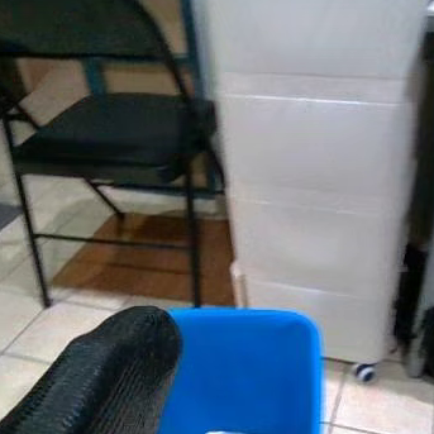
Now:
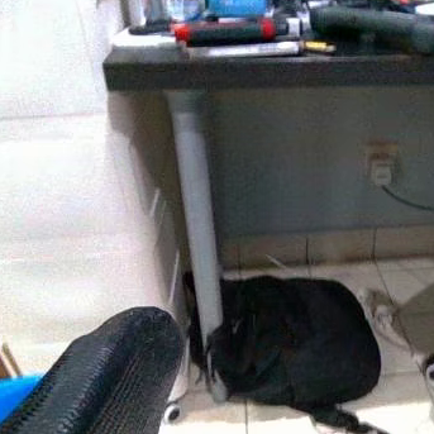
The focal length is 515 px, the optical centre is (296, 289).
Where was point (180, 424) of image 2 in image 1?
[371, 388]
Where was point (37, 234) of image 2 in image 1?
[305, 184]
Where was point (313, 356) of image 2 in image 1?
out of view
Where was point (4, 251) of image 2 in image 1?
[272, 194]
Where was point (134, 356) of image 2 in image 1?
on the gripper
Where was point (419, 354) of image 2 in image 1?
out of view
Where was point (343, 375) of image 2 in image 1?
out of view
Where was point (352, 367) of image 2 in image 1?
out of view
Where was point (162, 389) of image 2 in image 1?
on the gripper
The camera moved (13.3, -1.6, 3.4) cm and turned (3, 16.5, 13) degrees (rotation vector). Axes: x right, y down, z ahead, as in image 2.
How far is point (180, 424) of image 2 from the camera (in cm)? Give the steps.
Same point in image 1: (371, 388)
Lens distortion: small
Without the rotation = (371, 388) rotated by (-3, -16.5, -13) degrees = (247, 413)
Parallax in x = 247 - 180 = 67 px
Pixels from centre = 247 - 296 = -49 px
Depth = (focal length * move right - pixels from centre * move ahead) / parallax = (515 * 13.3 - (-49) * 3.4) / 67 = (6849.5 - (-166.6)) / 67 = 7016.1 / 67 = 104.7 cm
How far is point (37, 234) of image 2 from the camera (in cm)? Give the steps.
Same point in image 1: (305, 184)
Lens distortion: small
Without the rotation = (305, 184) rotated by (-3, -16.5, -13) degrees = (133, 226)
Parallax in x = 133 - 37 = 96 px
Pixels from centre = 133 - 296 = -163 px
Depth = (focal length * move right - pixels from centre * move ahead) / parallax = (515 * 13.3 - (-163) * 3.4) / 96 = (6849.5 - (-554.2)) / 96 = 7403.7 / 96 = 77.1 cm
